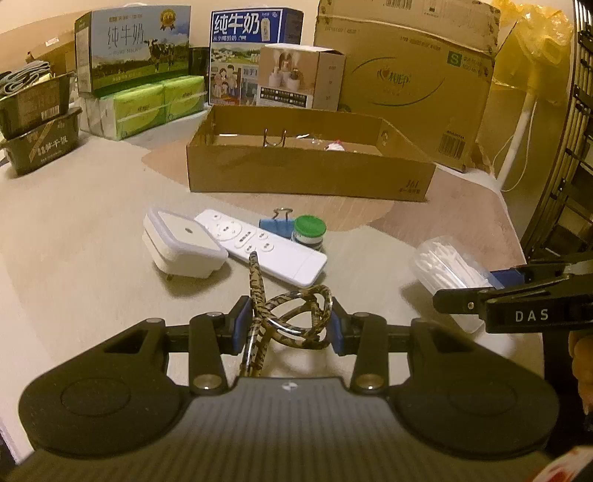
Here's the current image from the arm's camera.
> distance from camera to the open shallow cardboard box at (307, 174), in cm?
34.0cm
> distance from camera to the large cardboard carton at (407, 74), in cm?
46.8cm
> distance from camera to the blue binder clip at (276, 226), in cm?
27.6cm
